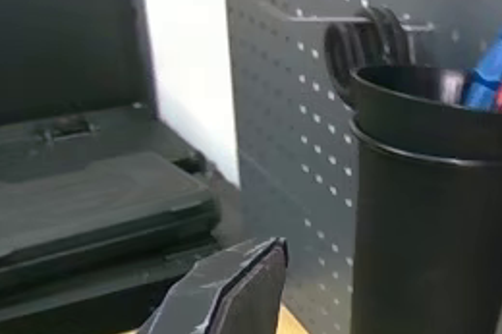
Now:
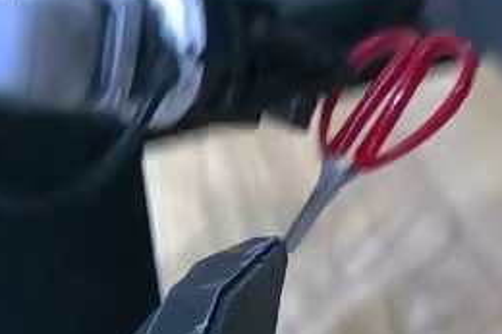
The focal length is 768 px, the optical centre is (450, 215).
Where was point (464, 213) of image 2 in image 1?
out of view
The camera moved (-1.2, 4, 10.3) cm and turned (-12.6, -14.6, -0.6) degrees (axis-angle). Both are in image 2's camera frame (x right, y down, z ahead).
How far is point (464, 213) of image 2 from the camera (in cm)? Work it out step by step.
Same point in image 1: out of view, so can't triangulate
Depth by eye ≈ 50.2 cm
